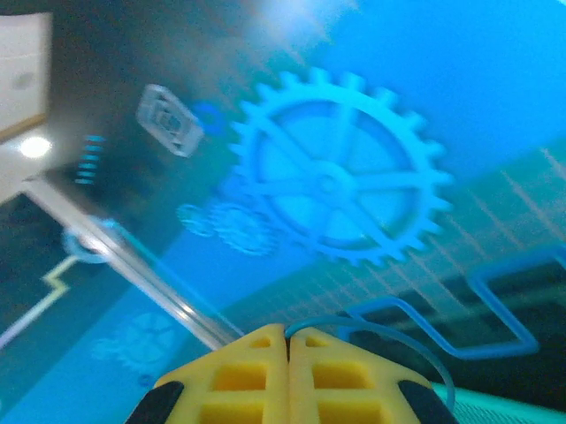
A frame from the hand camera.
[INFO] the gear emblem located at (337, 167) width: 25.9 cm
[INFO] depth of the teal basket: 50.6 cm
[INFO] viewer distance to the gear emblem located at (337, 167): 42.2 cm
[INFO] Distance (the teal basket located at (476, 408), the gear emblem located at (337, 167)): 41.7 cm
